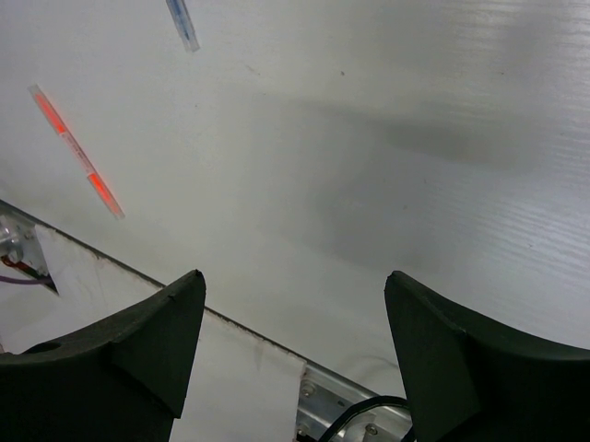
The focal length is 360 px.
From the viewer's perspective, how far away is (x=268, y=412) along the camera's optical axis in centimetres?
38.1

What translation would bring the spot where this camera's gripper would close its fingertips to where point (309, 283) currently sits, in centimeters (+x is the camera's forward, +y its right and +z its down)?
(13.3, 0.9, 2.3)

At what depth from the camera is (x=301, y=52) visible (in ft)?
0.687

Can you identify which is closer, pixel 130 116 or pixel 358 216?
pixel 358 216

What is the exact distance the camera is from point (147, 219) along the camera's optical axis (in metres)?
0.353

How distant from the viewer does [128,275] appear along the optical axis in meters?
0.410

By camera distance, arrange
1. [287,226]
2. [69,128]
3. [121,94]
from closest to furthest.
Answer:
[287,226]
[121,94]
[69,128]

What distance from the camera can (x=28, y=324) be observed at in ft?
2.222

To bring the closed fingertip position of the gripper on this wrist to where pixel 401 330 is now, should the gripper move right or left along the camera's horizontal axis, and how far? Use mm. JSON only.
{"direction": "right", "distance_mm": 38}

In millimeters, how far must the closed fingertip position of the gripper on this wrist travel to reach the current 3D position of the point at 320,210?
106

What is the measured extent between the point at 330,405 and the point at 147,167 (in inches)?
10.27

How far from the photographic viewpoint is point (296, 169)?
24.5 cm

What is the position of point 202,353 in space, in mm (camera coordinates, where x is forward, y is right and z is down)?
(398, -109, 141)

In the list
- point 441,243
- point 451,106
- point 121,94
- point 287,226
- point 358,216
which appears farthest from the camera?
point 121,94

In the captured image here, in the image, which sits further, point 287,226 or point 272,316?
point 272,316

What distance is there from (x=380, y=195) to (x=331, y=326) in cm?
12.2

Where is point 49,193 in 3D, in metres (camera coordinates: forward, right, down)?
(0.431, -0.303, -0.038)

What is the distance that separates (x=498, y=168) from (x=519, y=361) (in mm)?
149

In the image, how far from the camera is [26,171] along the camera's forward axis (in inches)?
17.21

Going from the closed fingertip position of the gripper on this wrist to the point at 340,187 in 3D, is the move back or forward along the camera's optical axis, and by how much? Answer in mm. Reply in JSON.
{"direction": "forward", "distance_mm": 85}

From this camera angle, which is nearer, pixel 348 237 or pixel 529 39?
pixel 529 39

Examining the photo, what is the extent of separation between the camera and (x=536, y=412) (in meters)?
0.058

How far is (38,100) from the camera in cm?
35.8

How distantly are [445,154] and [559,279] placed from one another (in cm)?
9.0

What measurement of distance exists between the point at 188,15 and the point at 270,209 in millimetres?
141

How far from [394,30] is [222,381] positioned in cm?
37.7

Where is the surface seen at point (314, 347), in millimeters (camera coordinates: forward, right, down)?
(311, 11, 105)
